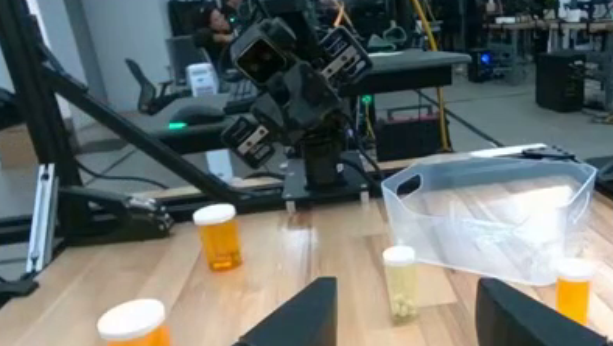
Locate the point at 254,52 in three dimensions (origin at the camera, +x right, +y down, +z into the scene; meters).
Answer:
(-0.053, -0.127, 0.558)

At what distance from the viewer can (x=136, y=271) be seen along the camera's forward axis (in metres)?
0.61

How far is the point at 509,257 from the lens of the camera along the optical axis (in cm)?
45.6

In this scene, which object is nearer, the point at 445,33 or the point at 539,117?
the point at 539,117

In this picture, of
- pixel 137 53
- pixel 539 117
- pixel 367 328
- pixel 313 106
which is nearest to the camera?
pixel 367 328

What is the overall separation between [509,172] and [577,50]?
3782 mm

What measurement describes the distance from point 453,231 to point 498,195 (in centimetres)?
22.2

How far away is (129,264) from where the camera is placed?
0.64 m

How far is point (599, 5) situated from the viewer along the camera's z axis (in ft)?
12.62

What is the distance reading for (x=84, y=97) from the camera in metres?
0.72

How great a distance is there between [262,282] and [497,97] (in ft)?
16.42

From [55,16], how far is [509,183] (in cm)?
505.7

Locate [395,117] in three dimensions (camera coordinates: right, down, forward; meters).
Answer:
(0.489, -0.295, 2.704)

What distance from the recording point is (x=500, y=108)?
4591 mm

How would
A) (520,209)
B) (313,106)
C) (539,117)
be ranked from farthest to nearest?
(539,117) > (520,209) > (313,106)

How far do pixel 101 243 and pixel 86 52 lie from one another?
502.5cm

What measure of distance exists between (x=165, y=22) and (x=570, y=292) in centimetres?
534.1

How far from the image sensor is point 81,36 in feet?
16.98

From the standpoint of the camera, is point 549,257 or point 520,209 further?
point 520,209

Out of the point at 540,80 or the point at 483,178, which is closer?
the point at 483,178

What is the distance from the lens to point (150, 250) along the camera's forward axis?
2.200 ft

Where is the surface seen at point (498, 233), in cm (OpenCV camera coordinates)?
(18.2, 5.6, 45.5)

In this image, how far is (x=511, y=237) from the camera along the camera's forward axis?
17.67 inches
